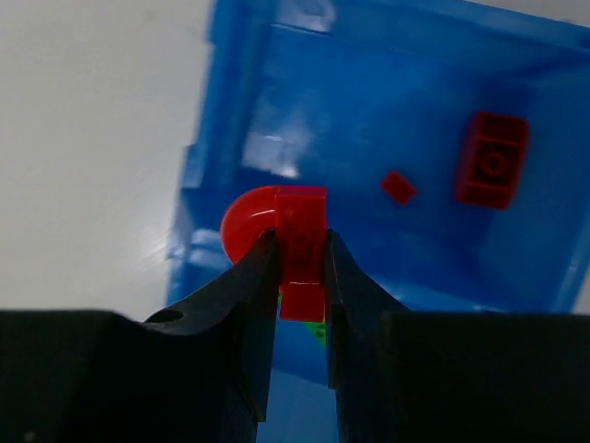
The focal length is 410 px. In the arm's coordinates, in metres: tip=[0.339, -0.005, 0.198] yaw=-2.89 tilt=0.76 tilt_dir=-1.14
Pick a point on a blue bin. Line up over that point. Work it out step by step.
Blue bin: at (348, 79)
Going straight down, the gripper lands at: (301, 242)
Error right in the image ≈ -0.002 m
Error up in the image ≈ 0.081 m
Image right, in the arm's axes = (cos(yaw), sin(yaw)) = (cos(-2.89), sin(-2.89)) = (-0.969, -0.249)
Image up, in the arm's axes = (-sin(yaw), cos(yaw)) = (0.249, -0.969)
Move = error right * image right + error up * image up = -0.002 * (-0.969, -0.249) + 0.081 * (0.249, -0.969) = (0.022, -0.078) m
Goal = tip + move = (0.339, -0.005) + (0.022, -0.078) = (0.361, -0.083) m
Distance to move = sqrt(0.022^2 + (-0.078)^2) = 0.081 m
Lined up before moving (within 0.02 m)? 0.081 >= 0.02, so no
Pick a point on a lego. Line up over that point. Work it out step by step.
Lego: at (497, 139)
Going straight down, the gripper lands at: (301, 242)
Error right in the image ≈ 0.100 m
Error up in the image ≈ 0.037 m
Image right, in the arm's axes = (cos(yaw), sin(yaw)) = (cos(-2.89), sin(-2.89)) = (-0.969, -0.249)
Image up, in the arm's axes = (-sin(yaw), cos(yaw)) = (0.249, -0.969)
Move = error right * image right + error up * image up = 0.100 * (-0.969, -0.249) + 0.037 * (0.249, -0.969) = (-0.088, -0.061) m
Goal = tip + move = (0.339, -0.005) + (-0.088, -0.061) = (0.251, -0.066) m
Distance to move = sqrt((-0.088)^2 + (-0.061)^2) = 0.107 m
Lined up before moving (within 0.02 m)? 0.107 >= 0.02, so no
